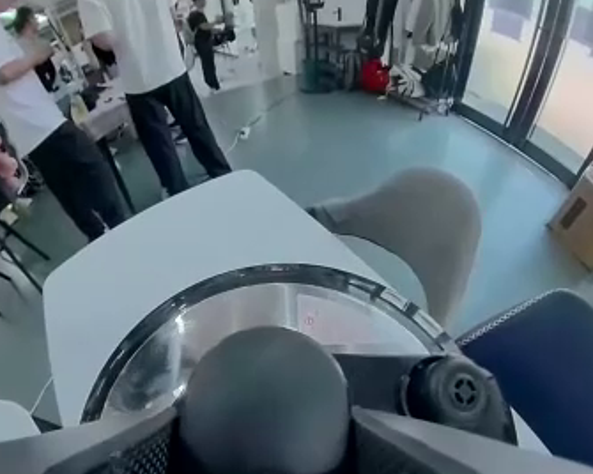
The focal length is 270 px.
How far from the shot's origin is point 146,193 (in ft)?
7.415

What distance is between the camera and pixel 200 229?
24.84 inches

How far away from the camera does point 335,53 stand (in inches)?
144.83

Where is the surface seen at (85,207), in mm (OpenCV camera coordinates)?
(-1348, -236, 1444)

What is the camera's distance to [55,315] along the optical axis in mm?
461

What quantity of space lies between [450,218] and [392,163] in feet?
6.287

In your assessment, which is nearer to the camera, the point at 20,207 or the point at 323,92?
the point at 20,207

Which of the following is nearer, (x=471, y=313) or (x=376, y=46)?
(x=471, y=313)

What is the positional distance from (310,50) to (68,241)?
4129 millimetres

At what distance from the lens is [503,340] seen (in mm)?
445

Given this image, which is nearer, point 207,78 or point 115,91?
point 115,91

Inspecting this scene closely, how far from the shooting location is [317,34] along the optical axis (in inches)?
141.35

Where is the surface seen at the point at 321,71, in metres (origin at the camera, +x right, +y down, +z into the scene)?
(0.409, -2.483, 3.828)

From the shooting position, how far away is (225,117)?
3295mm

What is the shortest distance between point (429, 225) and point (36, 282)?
2.363 meters

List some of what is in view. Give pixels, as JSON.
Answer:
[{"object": "shiny lid", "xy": [216, 312]}, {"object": "black steam valve", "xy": [455, 397]}]

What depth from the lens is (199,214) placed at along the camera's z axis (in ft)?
2.181

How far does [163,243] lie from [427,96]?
374.0cm
